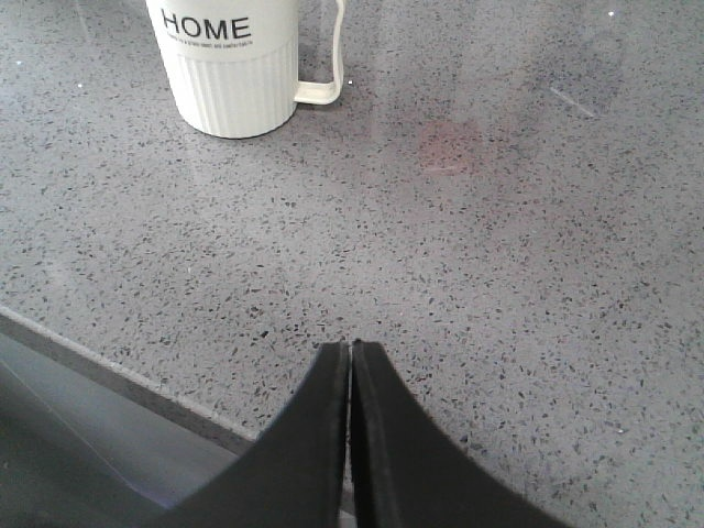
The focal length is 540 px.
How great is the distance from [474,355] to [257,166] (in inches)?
6.22

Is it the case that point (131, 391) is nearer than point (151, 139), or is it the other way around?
point (131, 391)

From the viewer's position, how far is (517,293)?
10.22 inches

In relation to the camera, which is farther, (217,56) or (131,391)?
(217,56)

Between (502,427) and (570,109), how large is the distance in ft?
0.753

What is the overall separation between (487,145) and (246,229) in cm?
15.6

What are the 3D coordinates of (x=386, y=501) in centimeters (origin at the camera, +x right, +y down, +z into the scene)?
(0.4, 2.8, 6.1)

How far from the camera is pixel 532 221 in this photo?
29.1 cm

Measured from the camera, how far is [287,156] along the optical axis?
31.3cm

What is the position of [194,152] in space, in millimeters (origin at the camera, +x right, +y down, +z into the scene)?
(-88, -57, 311)

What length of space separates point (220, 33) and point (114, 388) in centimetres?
17.1

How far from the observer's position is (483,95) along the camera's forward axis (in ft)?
1.185

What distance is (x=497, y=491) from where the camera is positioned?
6.4 centimetres

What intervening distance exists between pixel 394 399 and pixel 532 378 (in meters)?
0.163

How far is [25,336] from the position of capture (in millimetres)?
243

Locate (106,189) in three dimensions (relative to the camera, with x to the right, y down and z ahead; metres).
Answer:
(-0.129, -0.033, 0.290)

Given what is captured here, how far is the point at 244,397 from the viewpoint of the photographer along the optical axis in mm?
220

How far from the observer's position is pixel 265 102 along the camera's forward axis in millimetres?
307

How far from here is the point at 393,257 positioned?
0.270 metres

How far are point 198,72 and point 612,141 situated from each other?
24.9 centimetres

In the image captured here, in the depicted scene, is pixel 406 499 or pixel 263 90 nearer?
pixel 406 499

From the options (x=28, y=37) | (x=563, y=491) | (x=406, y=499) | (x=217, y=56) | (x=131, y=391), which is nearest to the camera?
(x=406, y=499)

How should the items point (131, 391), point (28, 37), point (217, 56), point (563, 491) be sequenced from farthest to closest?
point (28, 37) > point (217, 56) > point (131, 391) > point (563, 491)
